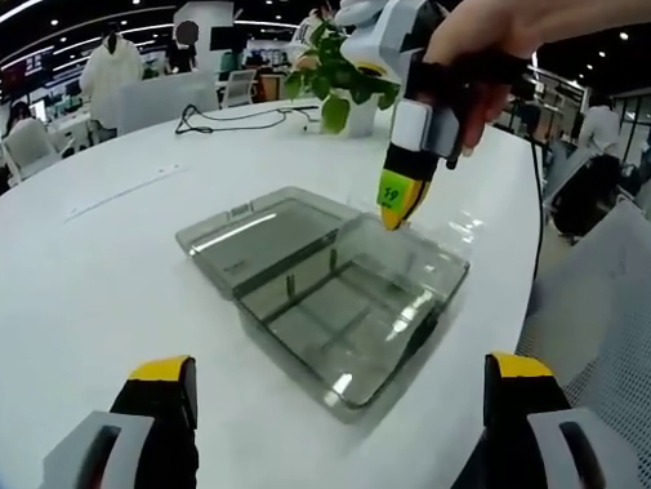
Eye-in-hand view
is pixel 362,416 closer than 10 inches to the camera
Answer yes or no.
yes
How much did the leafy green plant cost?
Can't tell from the photo.
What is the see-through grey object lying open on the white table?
It is a clear plastic box with a hinged lid.
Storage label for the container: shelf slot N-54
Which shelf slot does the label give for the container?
The label gives shelf slot N-54.
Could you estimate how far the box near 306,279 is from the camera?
9.2 inches
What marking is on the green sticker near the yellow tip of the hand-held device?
The green sticker has a handwritten number on it in dark ink.
